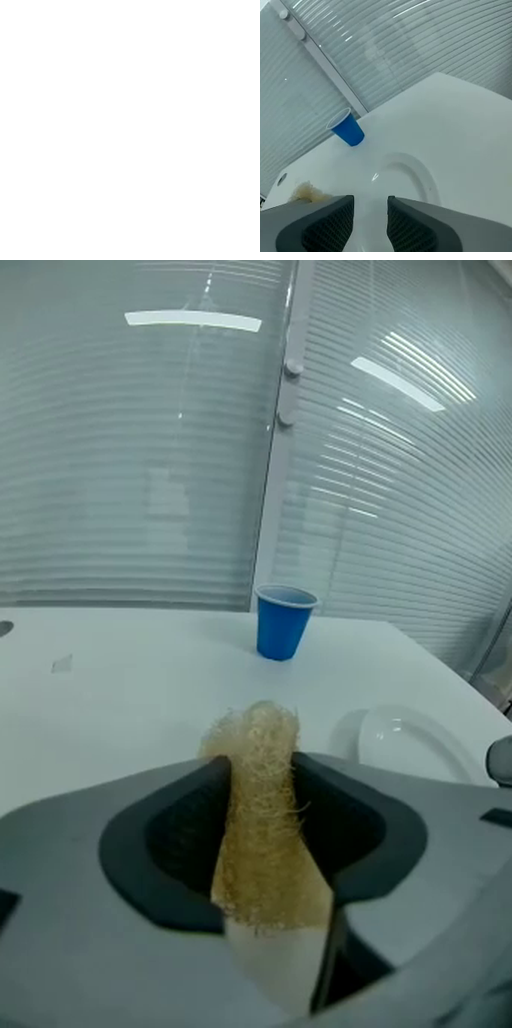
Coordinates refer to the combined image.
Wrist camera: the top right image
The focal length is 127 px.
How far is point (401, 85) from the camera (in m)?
0.45
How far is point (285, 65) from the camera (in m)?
0.37
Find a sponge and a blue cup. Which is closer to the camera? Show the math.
Sponge: pixel (303, 191), depth ≈ 17.6 cm
Blue cup: pixel (348, 129), depth ≈ 28.1 cm
Comparison: 17.6 < 28.1
Answer: sponge
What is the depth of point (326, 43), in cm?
35.7
